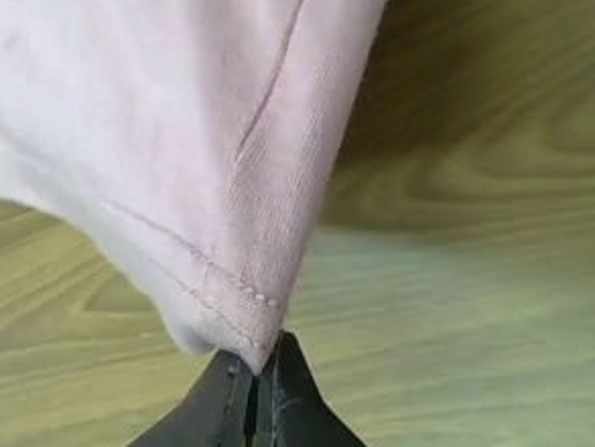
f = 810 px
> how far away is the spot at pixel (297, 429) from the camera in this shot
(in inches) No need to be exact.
4
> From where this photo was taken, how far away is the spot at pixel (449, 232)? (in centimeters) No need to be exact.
22
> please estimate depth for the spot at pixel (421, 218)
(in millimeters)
227
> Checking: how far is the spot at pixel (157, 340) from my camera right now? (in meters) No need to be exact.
0.30
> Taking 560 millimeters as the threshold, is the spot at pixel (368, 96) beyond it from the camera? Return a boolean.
False
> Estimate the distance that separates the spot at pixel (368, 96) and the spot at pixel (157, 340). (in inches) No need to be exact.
5
